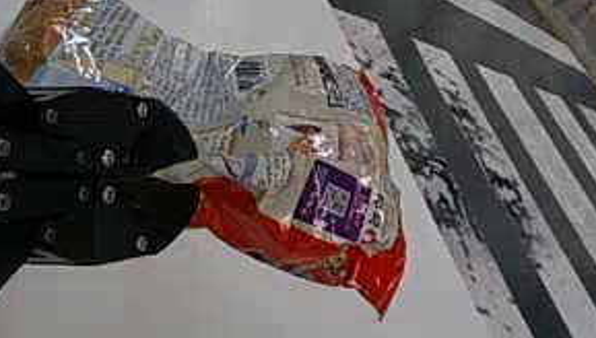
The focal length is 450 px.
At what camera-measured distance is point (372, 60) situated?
2.408 meters

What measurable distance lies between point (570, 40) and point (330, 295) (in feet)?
22.246

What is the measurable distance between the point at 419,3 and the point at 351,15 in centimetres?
109.0

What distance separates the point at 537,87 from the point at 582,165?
0.905m

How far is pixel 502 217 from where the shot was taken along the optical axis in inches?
87.58

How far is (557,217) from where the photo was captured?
8.539 ft

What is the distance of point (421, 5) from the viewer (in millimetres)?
3391

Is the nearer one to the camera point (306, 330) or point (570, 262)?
point (306, 330)

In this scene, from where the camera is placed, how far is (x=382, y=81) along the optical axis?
2336mm

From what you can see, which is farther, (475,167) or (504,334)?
(475,167)

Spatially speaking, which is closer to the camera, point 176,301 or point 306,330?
point 176,301

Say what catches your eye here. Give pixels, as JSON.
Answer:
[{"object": "shiny red-edged plastic snack bag", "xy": [289, 151]}]

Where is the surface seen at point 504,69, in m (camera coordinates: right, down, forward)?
(1.743, -0.847, 3.644)

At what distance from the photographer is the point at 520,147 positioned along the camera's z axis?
9.473ft

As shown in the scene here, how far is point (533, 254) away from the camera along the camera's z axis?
2183mm

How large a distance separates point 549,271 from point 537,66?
286.3cm

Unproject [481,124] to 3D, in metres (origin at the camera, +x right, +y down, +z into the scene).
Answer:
(1.157, -0.280, 2.731)

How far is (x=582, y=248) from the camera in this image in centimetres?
254.9
